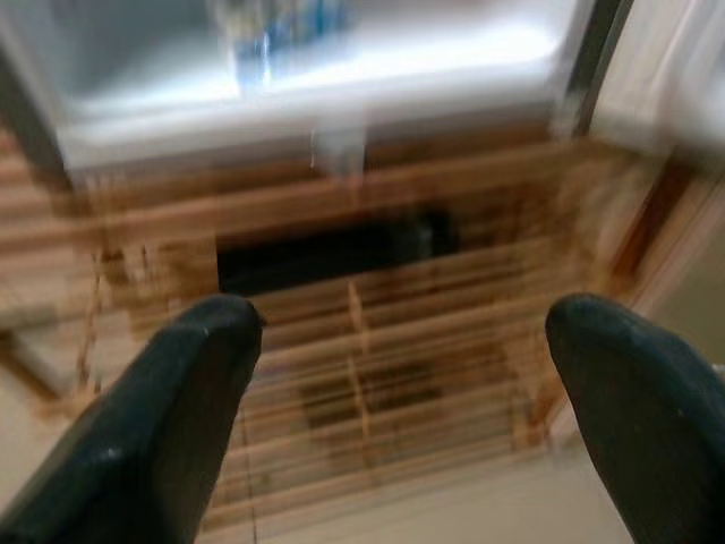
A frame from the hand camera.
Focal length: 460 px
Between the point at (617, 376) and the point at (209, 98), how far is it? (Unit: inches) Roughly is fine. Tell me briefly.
The real-world distance between the point at (209, 98) and the point at (617, 376) is approximately 12 inches.
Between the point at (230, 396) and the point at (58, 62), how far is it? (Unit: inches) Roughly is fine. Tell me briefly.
The real-world distance between the point at (58, 62) and the point at (230, 396) is approximately 12 inches.
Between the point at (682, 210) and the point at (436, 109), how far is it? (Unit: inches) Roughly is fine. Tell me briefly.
The real-world distance between the point at (436, 109) and the point at (682, 210) is approximately 10 inches.
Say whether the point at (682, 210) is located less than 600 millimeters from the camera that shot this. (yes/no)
yes
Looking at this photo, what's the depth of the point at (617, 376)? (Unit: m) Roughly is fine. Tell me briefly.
In camera coordinates, the point at (617, 376) has a depth of 0.08 meters.
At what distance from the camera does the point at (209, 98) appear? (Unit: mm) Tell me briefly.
The estimated depth of the point at (209, 98) from the camera is 316 millimeters.
